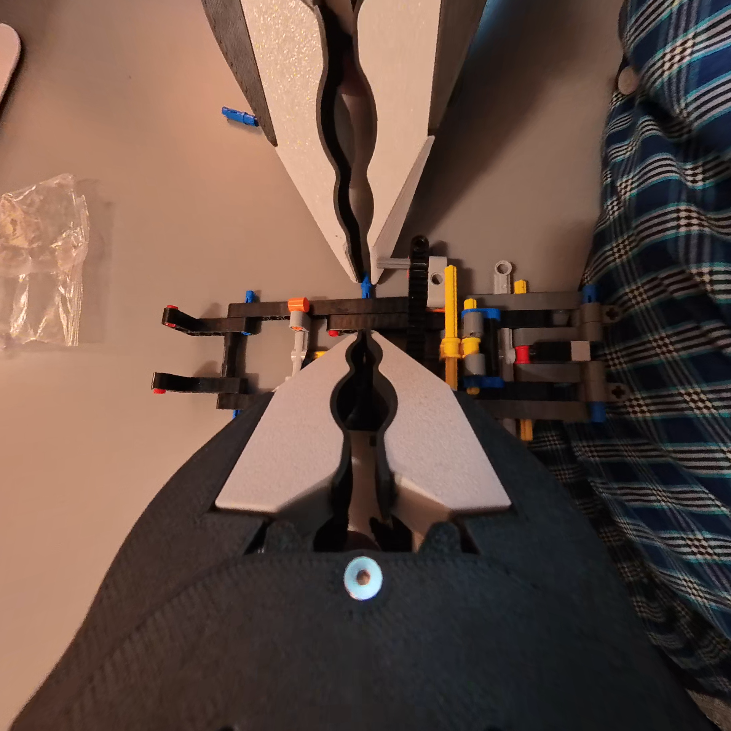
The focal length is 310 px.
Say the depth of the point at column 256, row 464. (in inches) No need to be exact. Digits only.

3

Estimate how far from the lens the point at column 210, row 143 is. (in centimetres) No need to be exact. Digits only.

19

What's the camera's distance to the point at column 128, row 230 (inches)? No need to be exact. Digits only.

8

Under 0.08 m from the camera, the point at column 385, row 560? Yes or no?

Yes

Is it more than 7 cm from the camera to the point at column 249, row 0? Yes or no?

Yes

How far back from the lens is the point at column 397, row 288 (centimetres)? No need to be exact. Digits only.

16

